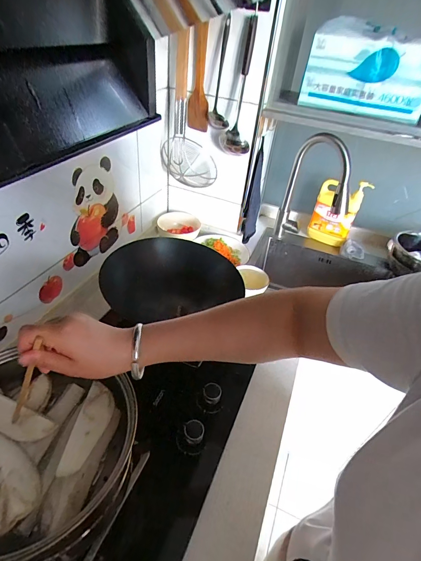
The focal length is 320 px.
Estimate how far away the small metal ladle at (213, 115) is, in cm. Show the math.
Edges: (226, 16), (224, 129)
Real span ≈ 31.6 cm
Apparent span = √((226 − 224)² + (129 − 16)²) = 113 px
Distance from the camera = focal length × real span / apparent span = 320 × 31.6 / 113 = 89.5 cm
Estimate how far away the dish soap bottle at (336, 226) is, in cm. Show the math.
Edges: (363, 181), (328, 245)
Real span ≈ 27.7 cm
Apparent span = √((363 − 328)² + (245 − 181)²) = 73 px
Distance from the camera = focal length × real span / apparent span = 320 × 27.7 / 73 = 121.4 cm
